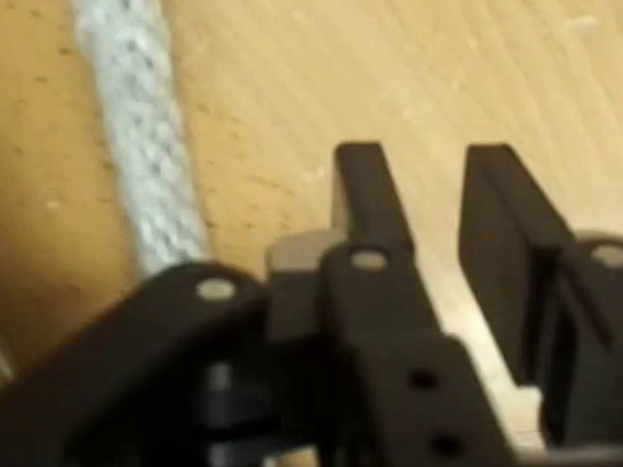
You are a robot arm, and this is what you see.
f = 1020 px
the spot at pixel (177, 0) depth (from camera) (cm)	21.9
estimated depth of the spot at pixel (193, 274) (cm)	12.0
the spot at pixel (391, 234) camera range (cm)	13.7
